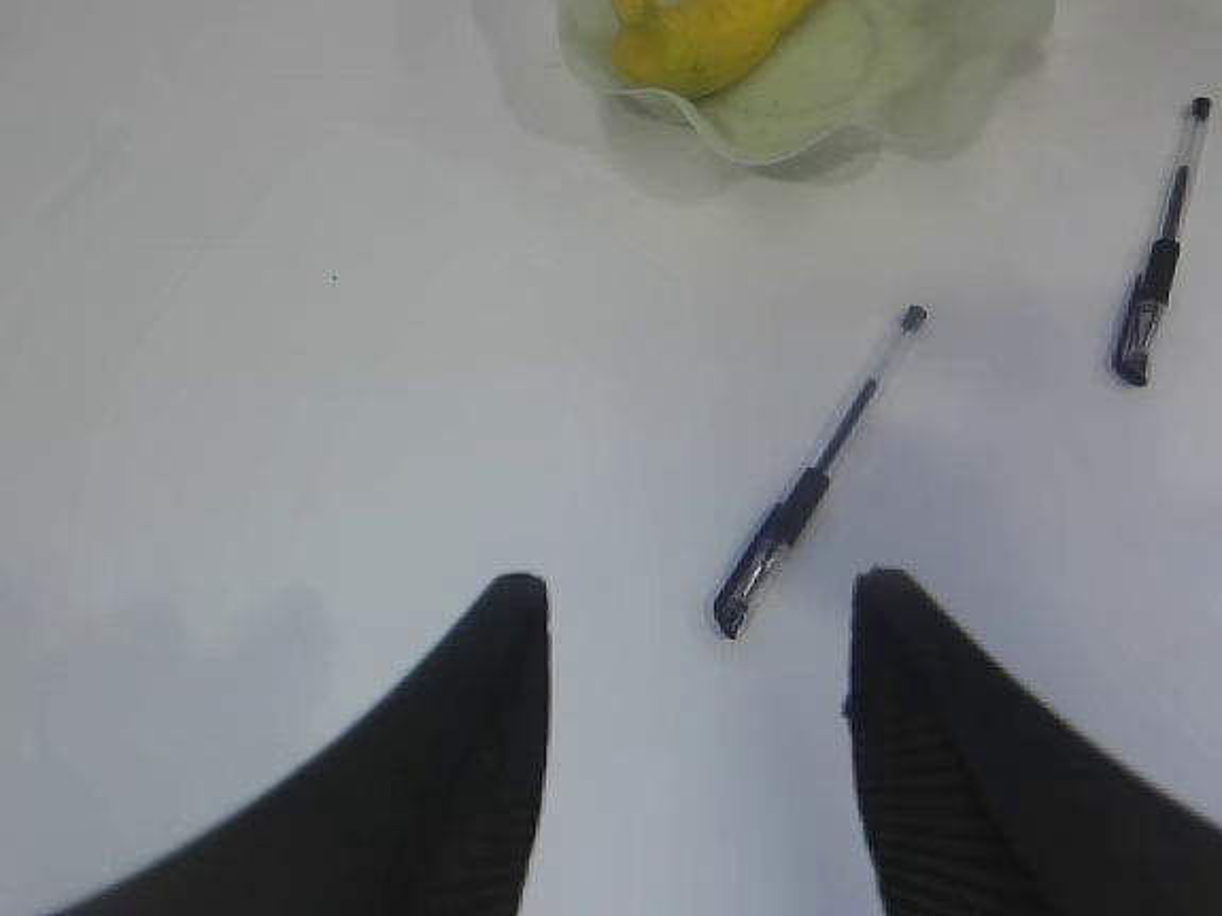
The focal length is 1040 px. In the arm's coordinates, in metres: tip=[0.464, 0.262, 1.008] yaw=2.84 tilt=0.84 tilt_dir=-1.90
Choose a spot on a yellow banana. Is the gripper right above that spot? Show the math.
Yellow banana: pixel (696, 45)
Spot straight below the gripper: (666, 810)
Error right in the image ≈ 0.006 m
Error up in the image ≈ 0.279 m
Image right, in the arm's axes = (cos(yaw), sin(yaw)) = (cos(2.84), sin(2.84)) = (-0.955, 0.297)
Image up, in the arm's axes = (-sin(yaw), cos(yaw)) = (-0.297, -0.955)
Move = error right · image right + error up · image up = 0.006 · (-0.955, 0.297) + 0.279 · (-0.297, -0.955) = (-0.089, -0.265) m
New position = tip + move = (0.464, 0.262) + (-0.089, -0.265) = (0.375, -0.003) m
Distance to move = √((-0.089)² + (-0.265)²) = 0.280 m
Lined up (within 0.02 m)? 0.280 ≥ 0.02, so no
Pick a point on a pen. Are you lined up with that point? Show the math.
Pen: pixel (791, 513)
Spot straight below the gripper: (666, 810)
Error right in the image ≈ 0.043 m
Error up in the image ≈ 0.097 m
Image right, in the arm's axes = (cos(yaw), sin(yaw)) = (cos(2.84), sin(2.84)) = (-0.955, 0.297)
Image up, in the arm's axes = (-sin(yaw), cos(yaw)) = (-0.297, -0.955)
Move = error right · image right + error up · image up = 0.043 · (-0.955, 0.297) + 0.097 · (-0.297, -0.955) = (-0.070, -0.080) m
New position = tip + move = (0.464, 0.262) + (-0.070, -0.080) = (0.394, 0.182) m
Distance to move = √((-0.070)² + (-0.080)²) = 0.106 m
Lined up (within 0.02 m)? 0.106 ≥ 0.02, so no
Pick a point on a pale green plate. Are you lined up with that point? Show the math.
Pale green plate: pixel (904, 49)
Spot straight below the gripper: (666, 810)
Error right in the image ≈ 0.102 m
Error up in the image ≈ 0.320 m
Image right, in the arm's axes = (cos(yaw), sin(yaw)) = (cos(2.84), sin(2.84)) = (-0.955, 0.297)
Image up, in the arm's axes = (-sin(yaw), cos(yaw)) = (-0.297, -0.955)
Move = error right · image right + error up · image up = 0.102 · (-0.955, 0.297) + 0.320 · (-0.297, -0.955) = (-0.192, -0.275) m
New position = tip + move = (0.464, 0.262) + (-0.192, -0.275) = (0.272, -0.013) m
Distance to move = √((-0.192)² + (-0.275)²) = 0.335 m
Lined up (within 0.02 m)? 0.335 ≥ 0.02, so no
